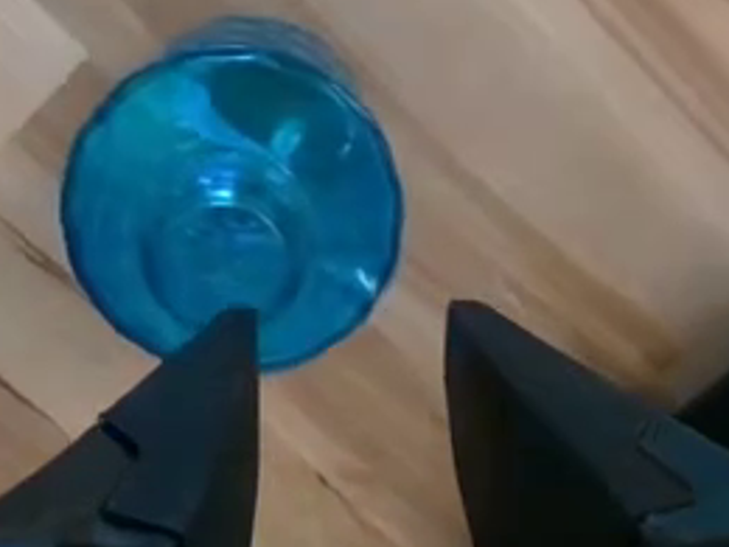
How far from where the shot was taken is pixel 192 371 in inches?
3.31

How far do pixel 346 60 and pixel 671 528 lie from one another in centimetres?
19.0

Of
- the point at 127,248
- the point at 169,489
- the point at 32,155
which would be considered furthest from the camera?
the point at 32,155

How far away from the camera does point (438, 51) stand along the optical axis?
9.38 inches

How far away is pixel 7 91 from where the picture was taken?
23.2 cm

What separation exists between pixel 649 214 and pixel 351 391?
0.097 m

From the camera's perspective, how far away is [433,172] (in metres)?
0.250

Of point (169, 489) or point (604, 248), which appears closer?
point (169, 489)

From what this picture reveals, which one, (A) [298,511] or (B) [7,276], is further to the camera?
(A) [298,511]

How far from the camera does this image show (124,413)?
0.075 m

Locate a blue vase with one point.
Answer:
(228, 228)

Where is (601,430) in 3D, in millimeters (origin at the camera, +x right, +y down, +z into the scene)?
(19, 12, 76)

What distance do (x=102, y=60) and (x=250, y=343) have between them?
0.162m

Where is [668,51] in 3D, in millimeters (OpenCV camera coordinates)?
(79, -59, 244)

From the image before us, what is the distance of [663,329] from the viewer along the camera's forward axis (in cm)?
27.1

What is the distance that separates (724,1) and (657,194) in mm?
53

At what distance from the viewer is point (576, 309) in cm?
26.7

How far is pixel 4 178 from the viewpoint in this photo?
24.0 centimetres
